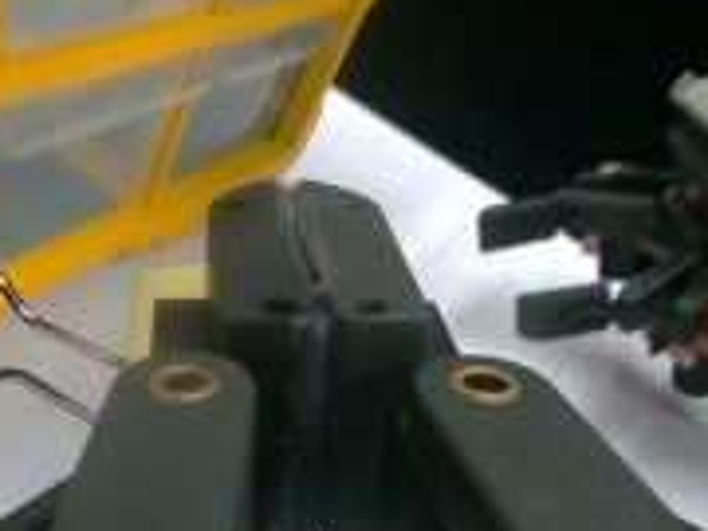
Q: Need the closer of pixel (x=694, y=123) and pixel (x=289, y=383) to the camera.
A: Pixel (x=289, y=383).
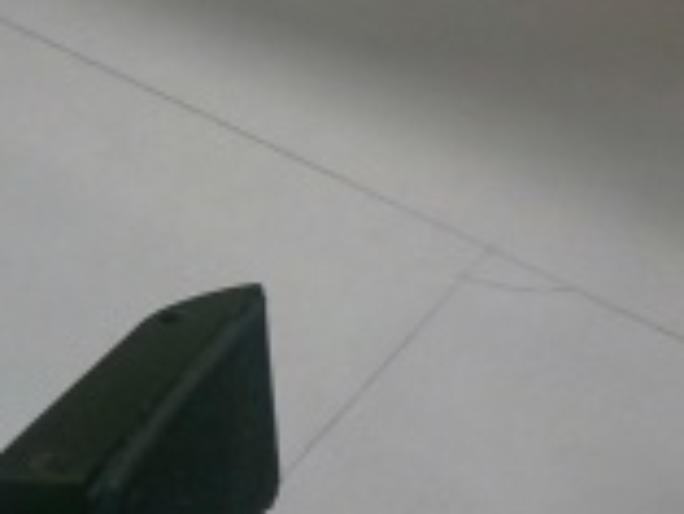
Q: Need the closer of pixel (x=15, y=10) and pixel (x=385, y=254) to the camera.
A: Pixel (x=385, y=254).
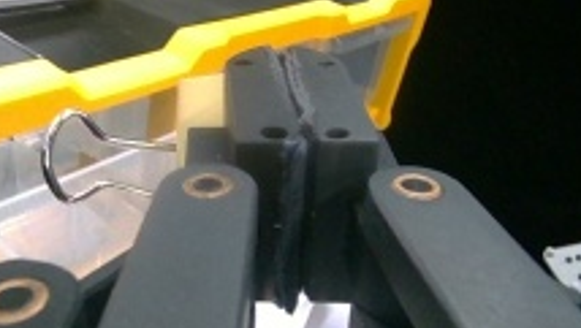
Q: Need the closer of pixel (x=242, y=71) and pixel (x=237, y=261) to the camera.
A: Pixel (x=237, y=261).
